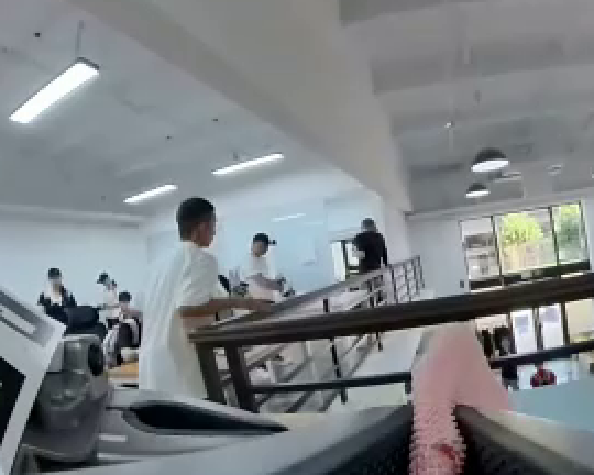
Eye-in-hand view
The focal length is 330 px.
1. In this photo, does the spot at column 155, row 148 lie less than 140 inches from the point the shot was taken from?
No
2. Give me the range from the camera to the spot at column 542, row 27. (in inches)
121.6 inches
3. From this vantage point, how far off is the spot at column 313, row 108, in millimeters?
2695 millimeters
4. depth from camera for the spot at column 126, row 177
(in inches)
287.9 inches
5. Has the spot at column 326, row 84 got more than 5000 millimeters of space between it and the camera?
No
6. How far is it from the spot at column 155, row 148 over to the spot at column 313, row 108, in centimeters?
485.5 centimeters
